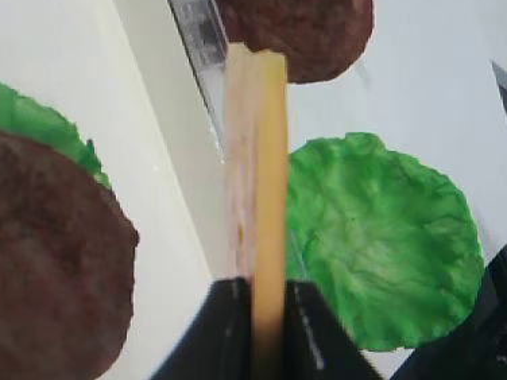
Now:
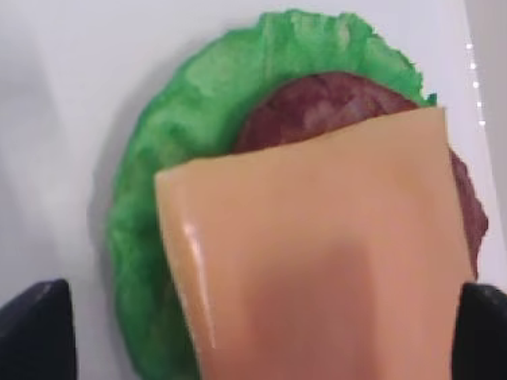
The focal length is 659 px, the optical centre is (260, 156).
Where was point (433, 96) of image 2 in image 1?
[90, 141]
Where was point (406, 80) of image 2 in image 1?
[61, 131]
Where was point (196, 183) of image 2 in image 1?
out of view
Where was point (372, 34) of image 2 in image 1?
[19, 96]
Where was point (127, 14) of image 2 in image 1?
out of view
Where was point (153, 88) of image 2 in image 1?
out of view
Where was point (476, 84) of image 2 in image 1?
[160, 131]
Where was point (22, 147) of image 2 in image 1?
out of view
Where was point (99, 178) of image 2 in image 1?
out of view
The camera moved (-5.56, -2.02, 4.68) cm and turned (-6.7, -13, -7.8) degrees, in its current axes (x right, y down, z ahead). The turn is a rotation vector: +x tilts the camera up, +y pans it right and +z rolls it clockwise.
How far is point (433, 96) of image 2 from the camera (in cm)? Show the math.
Match in image 1: (90, 141)
Lens distortion: small
With the camera's turn undone = (90, 141) rotated by (6.7, 13, 7.8) degrees = (251, 52)
Disparity in x = 251 - 433 = -182 px
Pixels from centre = 251 - 260 = -9 px
Depth = (focal length * move right - pixels from centre * move ahead) / disparity = (659 * (-5.56) - (-9) * 4.68) / (-182) = (-3664.04 - (-42.12)) / (-182) = -3621.92 / (-182) = 19.9 cm
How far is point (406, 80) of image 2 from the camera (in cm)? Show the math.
Match in image 1: (61, 131)
Lens distortion: small
With the camera's turn undone = (61, 131) rotated by (6.7, 13, 7.8) degrees = (225, 39)
Disparity in x = 225 - 406 = -181 px
Pixels from centre = 225 - 260 = -35 px
Depth = (focal length * move right - pixels from centre * move ahead) / disparity = (659 * (-5.56) - (-35) * 4.68) / (-181) = (-3664.04 - (-163.8)) / (-181) = -3500.24 / (-181) = 19.3 cm
